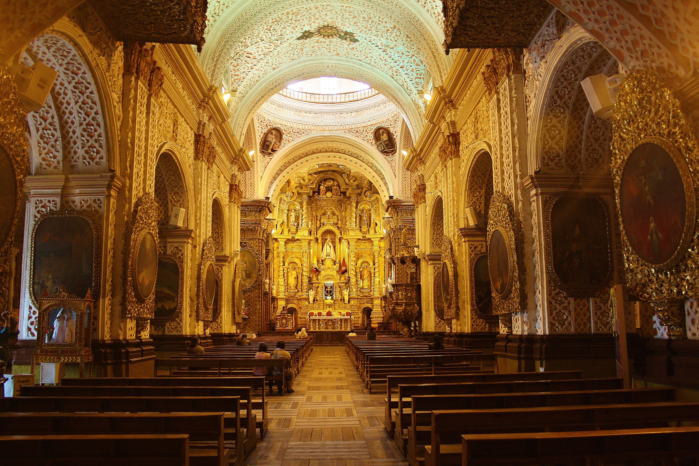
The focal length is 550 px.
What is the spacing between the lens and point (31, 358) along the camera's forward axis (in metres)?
7.40

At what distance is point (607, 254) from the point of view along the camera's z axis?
8.30 meters

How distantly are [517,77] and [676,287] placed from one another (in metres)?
5.40

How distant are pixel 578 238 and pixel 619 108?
118 inches

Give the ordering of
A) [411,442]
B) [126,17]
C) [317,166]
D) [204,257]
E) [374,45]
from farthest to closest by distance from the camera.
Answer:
[317,166]
[374,45]
[204,257]
[126,17]
[411,442]

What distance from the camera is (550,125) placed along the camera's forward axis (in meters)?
8.70

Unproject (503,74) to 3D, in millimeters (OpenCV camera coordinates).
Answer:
(2778, -2853, 9867)

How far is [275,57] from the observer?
1727 cm

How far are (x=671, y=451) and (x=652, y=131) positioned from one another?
3.22m

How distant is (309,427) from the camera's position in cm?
666

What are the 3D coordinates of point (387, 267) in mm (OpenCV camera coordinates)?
(2267, 2095, 32844)

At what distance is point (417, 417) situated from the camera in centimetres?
486

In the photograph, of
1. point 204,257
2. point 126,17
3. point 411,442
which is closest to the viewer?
point 411,442

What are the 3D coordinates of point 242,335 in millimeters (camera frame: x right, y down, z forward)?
(-3194, 3070, 16438)

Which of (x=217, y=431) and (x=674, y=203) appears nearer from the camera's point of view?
(x=217, y=431)

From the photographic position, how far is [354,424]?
22.3ft

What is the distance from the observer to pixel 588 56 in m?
7.93

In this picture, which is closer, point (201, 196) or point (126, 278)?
point (126, 278)

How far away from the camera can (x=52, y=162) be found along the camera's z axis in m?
8.43

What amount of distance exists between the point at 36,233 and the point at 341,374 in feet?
25.3

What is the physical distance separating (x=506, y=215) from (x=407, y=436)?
4990 mm

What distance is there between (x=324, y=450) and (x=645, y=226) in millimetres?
3945

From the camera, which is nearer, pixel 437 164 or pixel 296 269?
pixel 437 164
